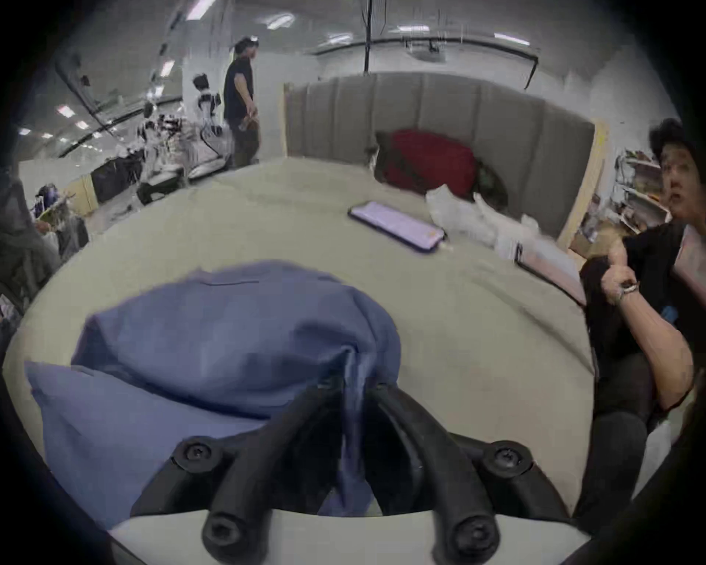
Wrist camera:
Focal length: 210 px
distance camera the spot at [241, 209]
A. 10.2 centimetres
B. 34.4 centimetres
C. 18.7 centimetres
B. 34.4 centimetres
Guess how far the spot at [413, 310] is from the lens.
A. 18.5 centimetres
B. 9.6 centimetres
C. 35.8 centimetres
A. 18.5 centimetres
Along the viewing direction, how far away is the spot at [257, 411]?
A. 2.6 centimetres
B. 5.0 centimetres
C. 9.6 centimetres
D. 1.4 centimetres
C. 9.6 centimetres
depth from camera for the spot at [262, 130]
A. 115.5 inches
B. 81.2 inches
B. 81.2 inches
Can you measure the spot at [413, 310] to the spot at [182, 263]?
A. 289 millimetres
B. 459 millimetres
A. 289 millimetres
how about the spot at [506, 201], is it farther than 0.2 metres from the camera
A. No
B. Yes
B. Yes
